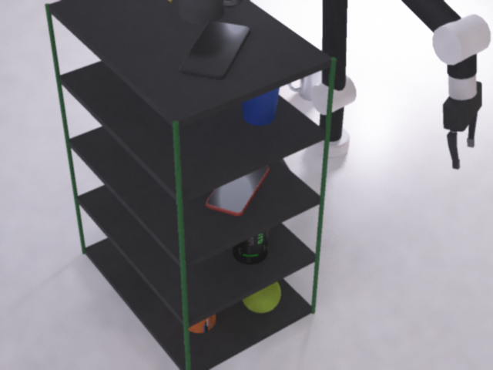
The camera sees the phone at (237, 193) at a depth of 5.5 feet.
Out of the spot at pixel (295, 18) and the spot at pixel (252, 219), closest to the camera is the spot at pixel (252, 219).
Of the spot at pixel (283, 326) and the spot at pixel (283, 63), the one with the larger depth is the spot at pixel (283, 326).
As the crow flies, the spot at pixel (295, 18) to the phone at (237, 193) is 4.0 feet.
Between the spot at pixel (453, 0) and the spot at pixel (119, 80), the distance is 4.9 feet.
